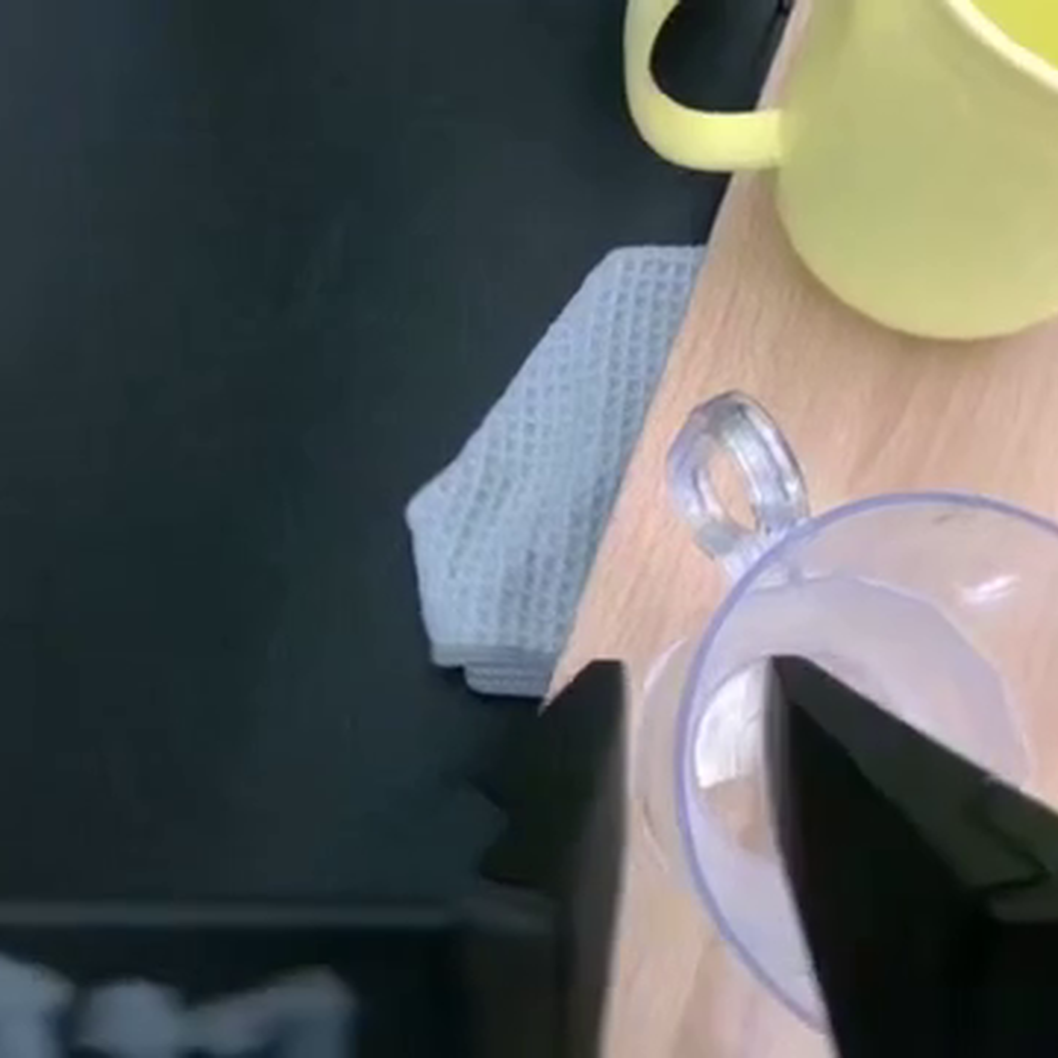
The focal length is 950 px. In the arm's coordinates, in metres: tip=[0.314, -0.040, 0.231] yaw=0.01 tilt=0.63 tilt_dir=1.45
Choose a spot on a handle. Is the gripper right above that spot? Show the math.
Handle: at (709, 142)
Where the gripper would land: (575, 753)
Gap right in the picture ≈ 0.017 m
Gap up in the picture ≈ 0.121 m
Picture right, in the arm's axes = (cos(yaw), sin(yaw)) = (cos(0.01), sin(0.01)) = (1.000, 0.010)
Picture up, in the arm's axes = (-sin(yaw), cos(yaw)) = (-0.010, 1.000)
Move = gap right × picture right + gap up × picture up = 0.017 × (1.000, 0.010) + 0.121 × (-0.010, 1.000) = (0.016, 0.121) m
Target = tip + move = (0.314, -0.040) + (0.016, 0.121) = (0.330, 0.081) m
Length of the move = √(0.016² + 0.121²) = 0.122 m
Lined up (within 0.02 m)? 0.122 ≥ 0.02, so no
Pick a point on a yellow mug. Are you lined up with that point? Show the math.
Yellow mug: at (997, 133)
Where the gripper would land: (575, 753)
Gap right in the picture ≈ 0.051 m
Gap up in the picture ≈ 0.086 m
Picture right, in the arm's axes = (cos(yaw), sin(yaw)) = (cos(0.01), sin(0.01)) = (1.000, 0.010)
Picture up, in the arm's axes = (-sin(yaw), cos(yaw)) = (-0.010, 1.000)
Move = gap right × picture right + gap up × picture up = 0.051 × (1.000, 0.010) + 0.086 × (-0.010, 1.000) = (0.050, 0.087) m
Target = tip + move = (0.314, -0.040) + (0.050, 0.087) = (0.364, 0.047) m
Length of the move = √(0.050² + 0.087²) = 0.100 m
Lined up (within 0.02 m)? 0.100 ≥ 0.02, so no
